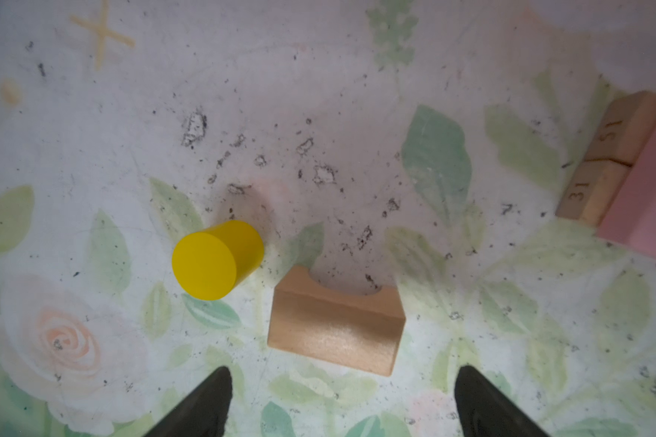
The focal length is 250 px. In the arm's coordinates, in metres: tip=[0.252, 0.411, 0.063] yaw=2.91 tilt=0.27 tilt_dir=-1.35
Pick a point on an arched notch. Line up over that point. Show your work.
Arched notch: at (336, 326)
Spot straight below the gripper: (346, 346)
Gap right in the image ≈ -0.004 m
Gap up in the image ≈ 0.009 m
Image right, in the arm's axes = (cos(yaw), sin(yaw)) = (cos(2.91), sin(2.91)) = (-0.973, 0.230)
Image up, in the arm's axes = (-sin(yaw), cos(yaw)) = (-0.230, -0.973)
Move = gap right × image right + gap up × image up = -0.004 × (-0.973, 0.230) + 0.009 × (-0.230, -0.973) = (0.002, -0.010) m
Goal = tip + move = (0.252, 0.411) + (0.002, -0.010) = (0.254, 0.401) m
Distance to move = √(0.002² + (-0.010)²) = 0.010 m
Lined up before moving (within 0.02 m)? 0.010 < 0.02, so yes
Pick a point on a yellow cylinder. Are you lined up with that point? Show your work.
Yellow cylinder: at (216, 260)
Spot straight below the gripper: (346, 346)
Gap right in the image ≈ -0.057 m
Gap up in the image ≈ 0.036 m
Image right, in the arm's axes = (cos(yaw), sin(yaw)) = (cos(2.91), sin(2.91)) = (-0.973, 0.230)
Image up, in the arm's axes = (-sin(yaw), cos(yaw)) = (-0.230, -0.973)
Move = gap right × image right + gap up × image up = -0.057 × (-0.973, 0.230) + 0.036 × (-0.230, -0.973) = (0.047, -0.048) m
Goal = tip + move = (0.252, 0.411) + (0.047, -0.048) = (0.299, 0.363) m
Distance to move = √(0.047² + (-0.048)²) = 0.067 m
Lined up (within 0.02 m)? 0.067 ≥ 0.02, so no
